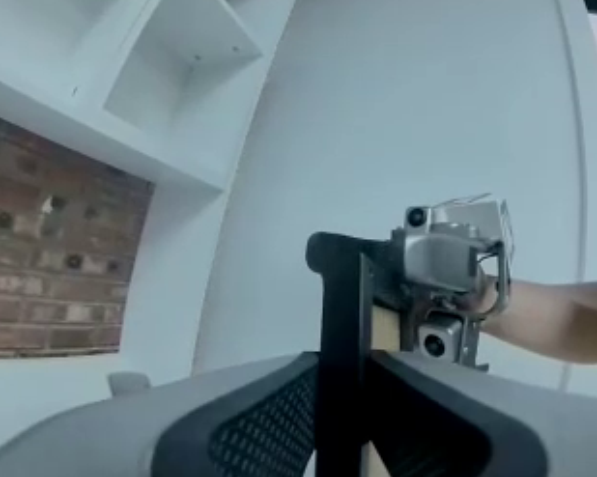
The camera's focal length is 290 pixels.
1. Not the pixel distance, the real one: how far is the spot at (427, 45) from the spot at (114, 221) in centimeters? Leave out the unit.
105.1
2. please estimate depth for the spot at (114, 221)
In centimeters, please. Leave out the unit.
68.3
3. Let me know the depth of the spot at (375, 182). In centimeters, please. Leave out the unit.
77.8
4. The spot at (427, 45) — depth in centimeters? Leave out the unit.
76.4
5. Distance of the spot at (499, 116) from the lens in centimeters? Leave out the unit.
63.7
